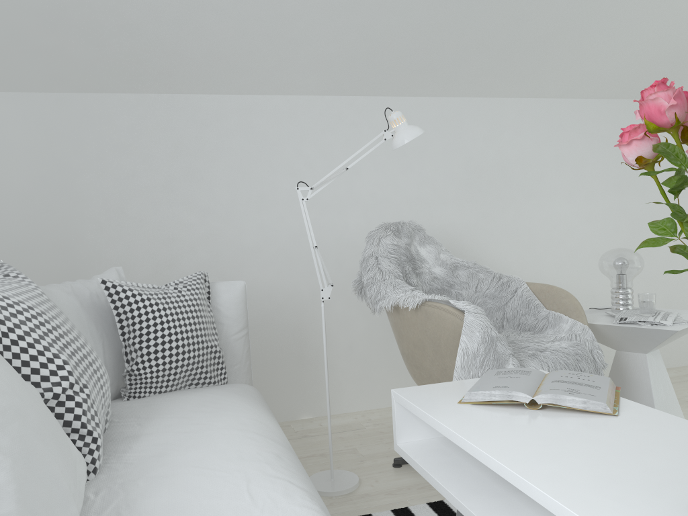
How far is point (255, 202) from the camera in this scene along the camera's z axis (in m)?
2.92

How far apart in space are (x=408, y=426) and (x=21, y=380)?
91 cm

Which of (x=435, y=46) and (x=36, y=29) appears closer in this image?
(x=36, y=29)

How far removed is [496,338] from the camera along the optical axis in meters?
1.87

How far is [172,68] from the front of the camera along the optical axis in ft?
8.77

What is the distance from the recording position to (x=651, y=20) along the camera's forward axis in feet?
9.78

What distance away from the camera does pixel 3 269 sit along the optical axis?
1.55 meters

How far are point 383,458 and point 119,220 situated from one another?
1.59 m

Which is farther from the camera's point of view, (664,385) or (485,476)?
(664,385)

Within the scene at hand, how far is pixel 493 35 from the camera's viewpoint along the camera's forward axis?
287cm

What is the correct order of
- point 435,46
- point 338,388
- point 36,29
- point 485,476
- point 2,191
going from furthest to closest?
point 338,388 → point 435,46 → point 2,191 → point 36,29 → point 485,476

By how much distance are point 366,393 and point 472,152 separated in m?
1.41

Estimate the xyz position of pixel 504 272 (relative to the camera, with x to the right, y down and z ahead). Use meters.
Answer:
(0.89, 0.08, 3.31)

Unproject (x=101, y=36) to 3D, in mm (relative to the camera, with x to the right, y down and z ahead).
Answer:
(-1001, -915, 2462)

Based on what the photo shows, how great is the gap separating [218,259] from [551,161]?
6.32 feet

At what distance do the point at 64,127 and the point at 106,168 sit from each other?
247 millimetres

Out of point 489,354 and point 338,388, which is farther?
point 338,388

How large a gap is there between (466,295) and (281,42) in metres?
1.39

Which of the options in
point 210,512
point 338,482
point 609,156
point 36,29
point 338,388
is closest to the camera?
point 210,512

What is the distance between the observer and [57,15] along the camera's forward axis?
7.68 feet

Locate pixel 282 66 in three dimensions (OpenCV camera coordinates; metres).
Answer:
(-0.29, -0.89, 2.79)

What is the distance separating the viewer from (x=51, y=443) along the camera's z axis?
3.20ft

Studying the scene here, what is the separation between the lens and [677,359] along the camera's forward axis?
3.65 metres
